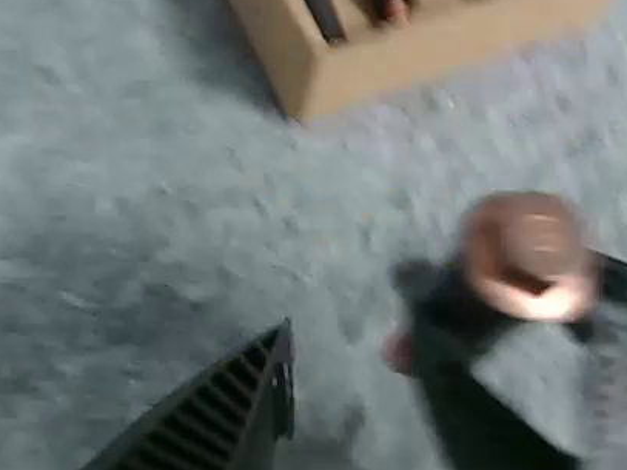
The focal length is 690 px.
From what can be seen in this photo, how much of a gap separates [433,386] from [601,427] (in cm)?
2.5

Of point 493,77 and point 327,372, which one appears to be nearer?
point 327,372

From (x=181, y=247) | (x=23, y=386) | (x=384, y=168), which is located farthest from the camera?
(x=384, y=168)

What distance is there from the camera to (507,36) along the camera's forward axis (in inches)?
10.33

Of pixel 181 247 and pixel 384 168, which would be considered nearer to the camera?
pixel 181 247

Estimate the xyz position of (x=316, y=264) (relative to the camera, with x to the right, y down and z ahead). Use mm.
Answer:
(1, 10, 239)

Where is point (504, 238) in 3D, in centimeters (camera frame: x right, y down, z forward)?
(2.3, 0.0, 8.4)

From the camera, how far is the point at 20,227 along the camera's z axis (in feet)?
0.742

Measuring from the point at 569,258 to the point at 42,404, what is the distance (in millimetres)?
176

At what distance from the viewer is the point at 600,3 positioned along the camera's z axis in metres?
0.274

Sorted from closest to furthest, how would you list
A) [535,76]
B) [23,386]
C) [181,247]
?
[23,386]
[181,247]
[535,76]

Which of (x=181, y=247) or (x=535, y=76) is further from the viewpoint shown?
(x=535, y=76)

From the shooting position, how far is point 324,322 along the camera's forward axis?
0.233 m

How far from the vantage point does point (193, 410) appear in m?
0.105

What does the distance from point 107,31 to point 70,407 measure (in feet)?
0.429

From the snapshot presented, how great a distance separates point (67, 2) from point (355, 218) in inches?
5.07

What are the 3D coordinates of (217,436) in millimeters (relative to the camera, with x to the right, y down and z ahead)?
(-14, 29, 101)

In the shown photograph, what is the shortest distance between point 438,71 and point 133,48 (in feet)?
0.370

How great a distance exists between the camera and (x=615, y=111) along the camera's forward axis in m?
0.279

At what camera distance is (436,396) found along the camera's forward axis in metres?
0.106

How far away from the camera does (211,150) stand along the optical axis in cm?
24.5

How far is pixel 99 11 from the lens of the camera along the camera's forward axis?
0.255 meters

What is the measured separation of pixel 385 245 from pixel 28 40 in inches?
5.65
